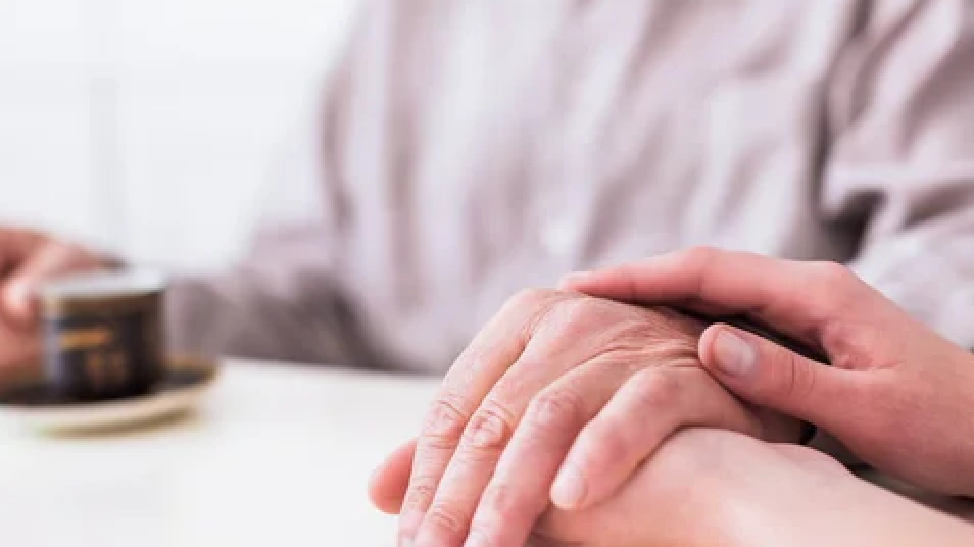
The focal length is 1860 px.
the dark ceramic cup near (103, 335) est. width - 0.077m
the saucer near (103, 413) range from camera - 1.076m
the saucer near (103, 413) to the dark ceramic cup near (103, 335) straight line - 0.053m
the dark ceramic cup near (103, 335) depth from viewpoint - 1.105m
